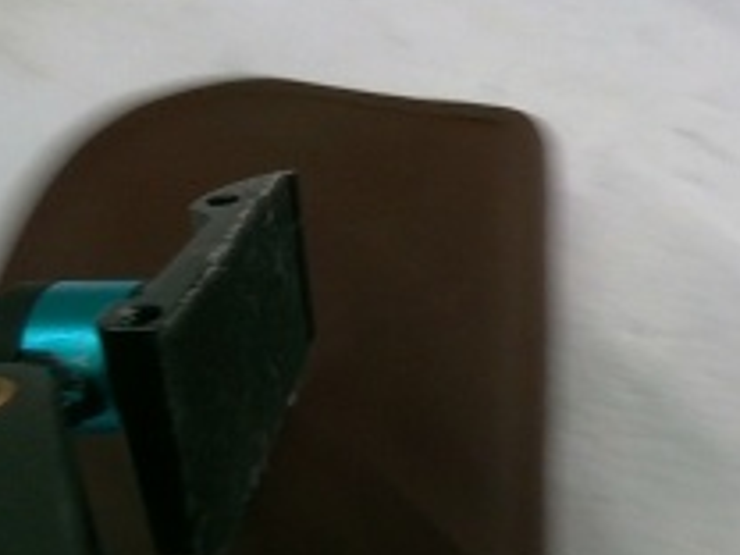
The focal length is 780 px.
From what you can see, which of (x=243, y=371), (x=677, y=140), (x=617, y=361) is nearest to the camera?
(x=243, y=371)

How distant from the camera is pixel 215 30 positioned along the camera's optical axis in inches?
8.36

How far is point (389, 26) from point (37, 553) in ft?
0.570

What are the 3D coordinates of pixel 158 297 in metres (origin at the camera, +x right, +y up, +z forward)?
(-0.020, -0.002, 0.082)

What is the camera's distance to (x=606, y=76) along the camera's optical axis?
0.629 ft

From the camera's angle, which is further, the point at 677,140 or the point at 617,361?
the point at 677,140

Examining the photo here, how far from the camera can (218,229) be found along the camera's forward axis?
0.310 feet

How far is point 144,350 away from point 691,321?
0.124 meters

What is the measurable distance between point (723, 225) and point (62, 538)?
0.506 ft

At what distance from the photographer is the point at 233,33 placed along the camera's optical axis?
0.211m

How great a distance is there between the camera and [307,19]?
0.210 m

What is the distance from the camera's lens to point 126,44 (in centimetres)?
21.3

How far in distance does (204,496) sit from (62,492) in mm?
22

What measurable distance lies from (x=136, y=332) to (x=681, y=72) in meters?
0.164

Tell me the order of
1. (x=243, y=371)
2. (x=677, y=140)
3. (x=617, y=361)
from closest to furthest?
(x=243, y=371) → (x=617, y=361) → (x=677, y=140)

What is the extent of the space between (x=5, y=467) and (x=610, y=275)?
0.432 ft

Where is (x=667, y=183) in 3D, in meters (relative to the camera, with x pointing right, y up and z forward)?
(0.071, 0.023, 0.176)

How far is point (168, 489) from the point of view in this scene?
0.080 metres

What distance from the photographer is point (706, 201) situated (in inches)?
6.80

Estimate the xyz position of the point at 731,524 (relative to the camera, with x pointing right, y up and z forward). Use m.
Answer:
(0.070, -0.049, 0.142)

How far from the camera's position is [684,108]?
184 mm
